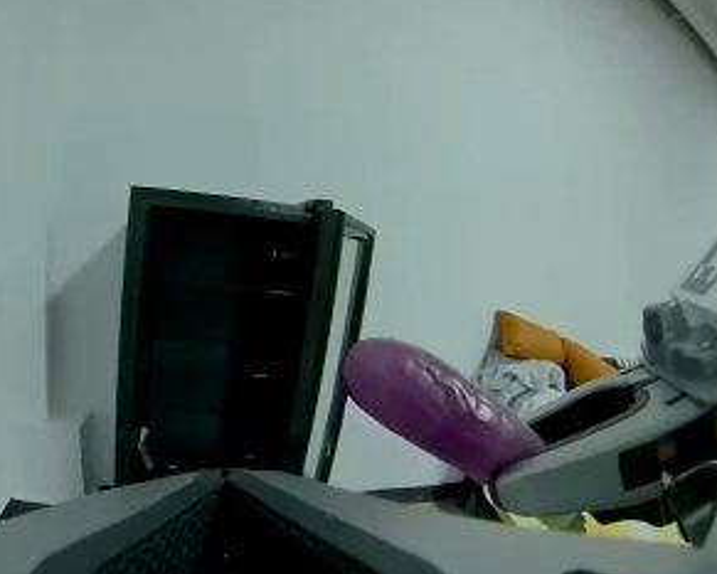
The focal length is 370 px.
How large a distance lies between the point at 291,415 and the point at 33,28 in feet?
3.88

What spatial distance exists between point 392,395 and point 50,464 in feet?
3.71

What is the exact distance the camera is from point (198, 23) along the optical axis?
2.765 feet

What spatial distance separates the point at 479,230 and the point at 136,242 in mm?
1120

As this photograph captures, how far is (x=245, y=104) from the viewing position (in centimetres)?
93.7

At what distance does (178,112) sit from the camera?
0.86 m

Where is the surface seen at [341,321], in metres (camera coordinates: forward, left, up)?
(1.025, 0.044, -0.093)

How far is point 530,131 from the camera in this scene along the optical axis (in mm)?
1399

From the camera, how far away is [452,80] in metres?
1.22

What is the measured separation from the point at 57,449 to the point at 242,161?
3.245ft

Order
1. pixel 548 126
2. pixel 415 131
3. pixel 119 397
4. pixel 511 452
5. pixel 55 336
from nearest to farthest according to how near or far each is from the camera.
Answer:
pixel 511 452 < pixel 119 397 < pixel 55 336 < pixel 415 131 < pixel 548 126

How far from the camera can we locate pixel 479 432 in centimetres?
18.0

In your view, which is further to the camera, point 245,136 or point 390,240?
point 390,240

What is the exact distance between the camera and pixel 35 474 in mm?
732

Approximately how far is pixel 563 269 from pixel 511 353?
474 millimetres

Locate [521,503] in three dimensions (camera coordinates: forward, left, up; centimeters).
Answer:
(17.0, -8.3, -10.0)

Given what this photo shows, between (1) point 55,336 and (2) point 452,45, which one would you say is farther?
(2) point 452,45

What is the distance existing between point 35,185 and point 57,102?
25.0 cm

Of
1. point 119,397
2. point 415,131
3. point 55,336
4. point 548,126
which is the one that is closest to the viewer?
point 119,397

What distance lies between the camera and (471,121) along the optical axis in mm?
1271

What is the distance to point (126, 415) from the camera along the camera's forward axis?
0.60 meters

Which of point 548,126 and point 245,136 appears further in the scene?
point 548,126

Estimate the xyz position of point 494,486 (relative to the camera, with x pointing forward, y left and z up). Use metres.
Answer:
(0.180, -0.072, -0.096)
